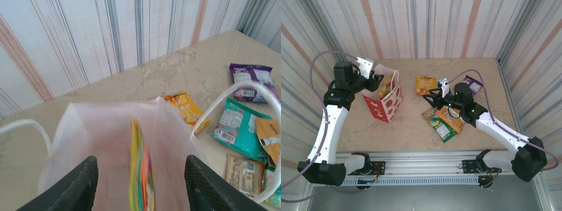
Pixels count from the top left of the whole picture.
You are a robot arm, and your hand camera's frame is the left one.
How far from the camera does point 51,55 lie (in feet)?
1.554

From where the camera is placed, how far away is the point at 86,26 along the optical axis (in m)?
0.468

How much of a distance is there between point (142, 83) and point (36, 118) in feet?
1.168

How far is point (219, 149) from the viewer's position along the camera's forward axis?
1.461 feet

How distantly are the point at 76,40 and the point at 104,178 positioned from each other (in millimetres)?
375

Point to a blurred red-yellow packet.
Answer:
(139, 176)

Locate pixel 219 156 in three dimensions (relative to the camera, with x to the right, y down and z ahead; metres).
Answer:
(0.206, 0.133, 0.434)

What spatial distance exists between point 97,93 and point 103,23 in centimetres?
21.9

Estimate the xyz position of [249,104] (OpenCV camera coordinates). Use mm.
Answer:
(346, 1, 531)

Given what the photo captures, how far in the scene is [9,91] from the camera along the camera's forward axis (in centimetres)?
48.3

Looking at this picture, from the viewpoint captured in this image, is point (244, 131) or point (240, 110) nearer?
point (244, 131)

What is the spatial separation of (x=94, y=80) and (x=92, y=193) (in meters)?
0.553

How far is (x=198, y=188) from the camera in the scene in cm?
7.5

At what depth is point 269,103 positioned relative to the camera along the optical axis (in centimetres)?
51.6

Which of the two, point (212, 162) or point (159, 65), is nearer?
point (212, 162)

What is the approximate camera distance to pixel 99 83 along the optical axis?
1.991 ft

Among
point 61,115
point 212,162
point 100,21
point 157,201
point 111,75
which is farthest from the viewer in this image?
point 111,75

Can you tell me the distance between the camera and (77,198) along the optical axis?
2.77 inches
